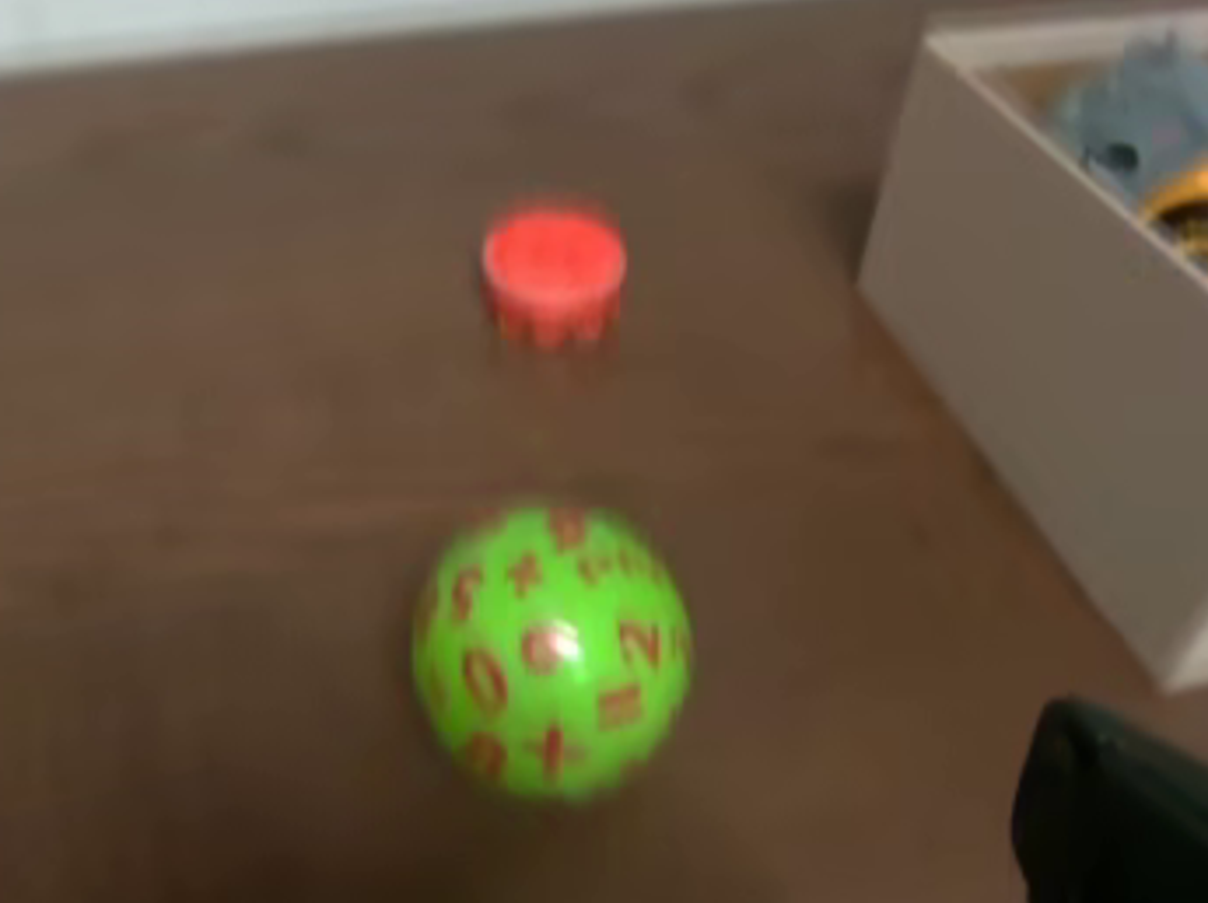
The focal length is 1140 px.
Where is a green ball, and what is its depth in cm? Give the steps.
Position in the image: (547, 617)
Opposite edges: (553, 509), (553, 796)
Size in the image = 796 - 509 = 287 px
Physical size: about 6.2 cm
Distance = focal length * physical size / size in the image = 1140 * 6.2 / 287 = 24.6 cm
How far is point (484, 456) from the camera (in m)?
0.366
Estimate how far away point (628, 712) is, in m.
0.240
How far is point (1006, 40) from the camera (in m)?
0.373
